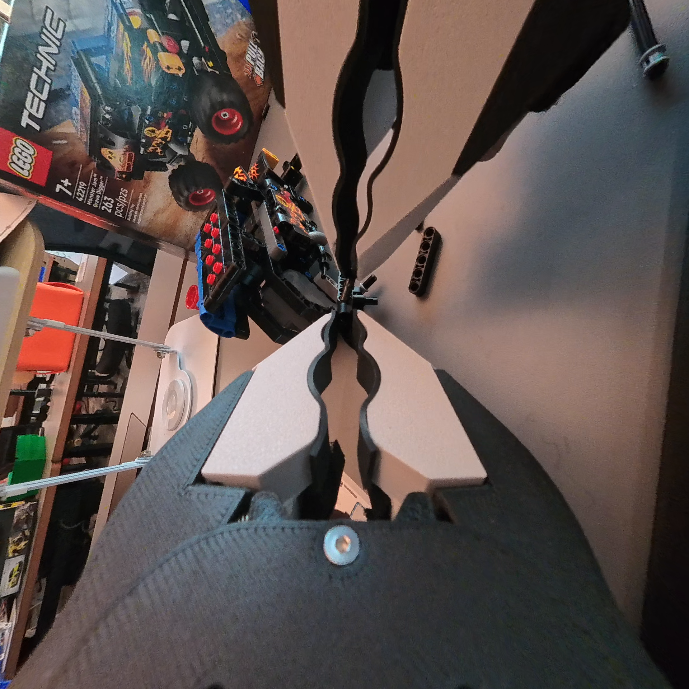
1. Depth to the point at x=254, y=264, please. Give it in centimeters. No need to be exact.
~16 cm
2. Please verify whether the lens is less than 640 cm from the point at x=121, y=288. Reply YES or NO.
YES
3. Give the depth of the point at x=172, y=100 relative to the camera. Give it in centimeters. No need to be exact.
~28 cm
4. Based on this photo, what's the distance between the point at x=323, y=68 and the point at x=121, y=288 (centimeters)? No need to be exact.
~441 cm
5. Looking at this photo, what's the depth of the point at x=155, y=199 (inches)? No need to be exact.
~12 in
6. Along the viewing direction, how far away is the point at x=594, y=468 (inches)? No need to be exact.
~4 in
